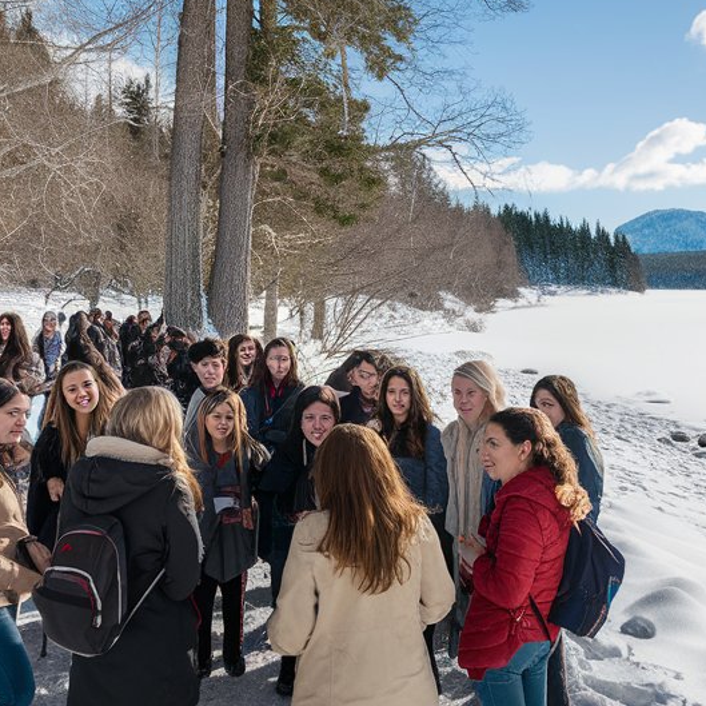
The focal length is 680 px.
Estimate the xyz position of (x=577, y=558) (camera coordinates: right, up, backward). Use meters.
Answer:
(0.88, -0.78, -2.69)

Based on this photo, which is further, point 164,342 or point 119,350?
point 119,350

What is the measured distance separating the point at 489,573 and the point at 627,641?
8.22ft

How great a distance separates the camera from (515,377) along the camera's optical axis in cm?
1963

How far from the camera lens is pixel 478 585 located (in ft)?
8.85

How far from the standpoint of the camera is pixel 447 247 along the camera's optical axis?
13.2 metres

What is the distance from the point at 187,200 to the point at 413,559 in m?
7.87

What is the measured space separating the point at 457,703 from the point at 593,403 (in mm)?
13330

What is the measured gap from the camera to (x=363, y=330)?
46.1ft

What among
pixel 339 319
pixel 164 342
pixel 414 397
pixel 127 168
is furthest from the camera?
pixel 127 168

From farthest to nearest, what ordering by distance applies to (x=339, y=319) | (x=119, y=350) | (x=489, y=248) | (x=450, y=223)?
(x=489, y=248), (x=450, y=223), (x=339, y=319), (x=119, y=350)

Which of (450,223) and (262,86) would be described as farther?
(450,223)

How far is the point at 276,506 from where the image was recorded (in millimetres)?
4557

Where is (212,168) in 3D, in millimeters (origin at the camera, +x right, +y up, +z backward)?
(-2477, 3340, -12149)

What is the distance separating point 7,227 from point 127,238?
3.23 m

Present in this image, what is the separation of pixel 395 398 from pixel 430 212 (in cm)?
1079

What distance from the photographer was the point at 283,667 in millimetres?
4068

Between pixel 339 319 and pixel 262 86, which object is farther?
pixel 339 319

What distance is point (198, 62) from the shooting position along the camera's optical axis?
352 inches

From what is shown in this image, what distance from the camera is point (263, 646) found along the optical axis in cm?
465

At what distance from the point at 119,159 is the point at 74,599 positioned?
1823 centimetres

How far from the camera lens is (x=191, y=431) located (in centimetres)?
422

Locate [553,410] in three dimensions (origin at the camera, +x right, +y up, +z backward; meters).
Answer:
(1.11, -0.30, -3.76)
